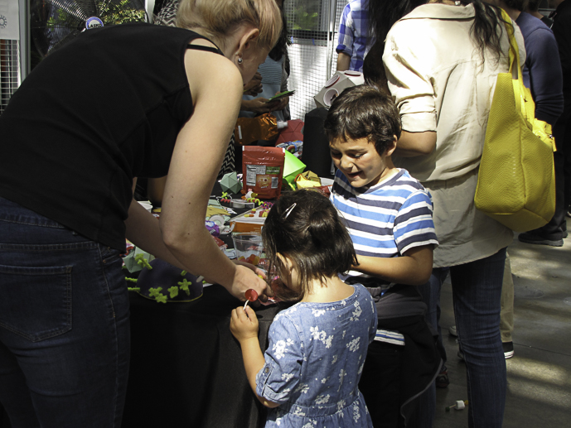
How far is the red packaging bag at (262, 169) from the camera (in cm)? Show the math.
Edge pixels: (262, 146), (262, 198)
Physical size parallel to the image plane ~ 25.5 cm
Size in the image = 198 - 146 = 52 px
Focal length ~ 460 px
Distance from the camera = focal length * physical size / size in the image = 460 * 25.5 / 52 = 225.6 cm
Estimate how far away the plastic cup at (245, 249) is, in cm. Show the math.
Edge pixels: (255, 233), (255, 265)
Physical size parallel to the image plane ~ 10.9 cm
Size in the image = 265 - 233 = 32 px
Distance from the camera = focal length * physical size / size in the image = 460 * 10.9 / 32 = 156.7 cm
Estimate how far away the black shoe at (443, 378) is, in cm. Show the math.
Edge pixels: (442, 365), (445, 388)
Physical size parallel to the image plane ~ 11.7 cm
Size in the image = sqrt((445 - 442)**2 + (388 - 365)**2) = 23 px
Distance from the camera = focal length * physical size / size in the image = 460 * 11.7 / 23 = 234.0 cm
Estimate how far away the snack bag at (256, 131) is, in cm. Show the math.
Edge pixels: (234, 132), (277, 125)
Physical size parallel to the image plane ~ 29.9 cm
Size in the image = sqrt((277 - 234)**2 + (132 - 125)**2) = 44 px
Distance from the camera = focal length * physical size / size in the image = 460 * 29.9 / 44 = 312.6 cm
